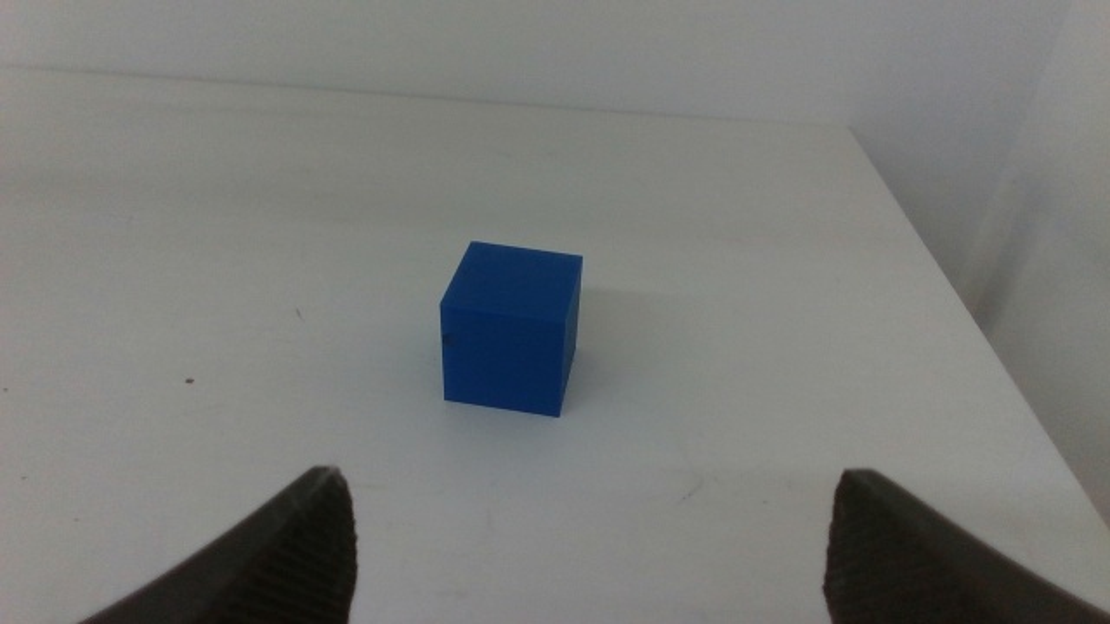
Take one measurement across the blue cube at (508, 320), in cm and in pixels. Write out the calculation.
Actual size ≈ 6.7 cm
Opposite edges: (497, 407), (518, 249)
Apparent size = √((518 − 497)² + (407 − 249)²) = 159 px
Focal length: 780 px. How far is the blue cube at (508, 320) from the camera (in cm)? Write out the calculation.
Distance = focal length × actual size ÷ apparent size = 780 × 6.7 ÷ 159 = 32.9 cm
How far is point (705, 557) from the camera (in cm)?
26.9
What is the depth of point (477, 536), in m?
0.272
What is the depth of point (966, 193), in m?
0.635
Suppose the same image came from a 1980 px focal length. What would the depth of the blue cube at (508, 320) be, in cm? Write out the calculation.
Distance = focal length × actual size ÷ apparent size = 1980 × 6.7 ÷ 159 = 83.4 cm
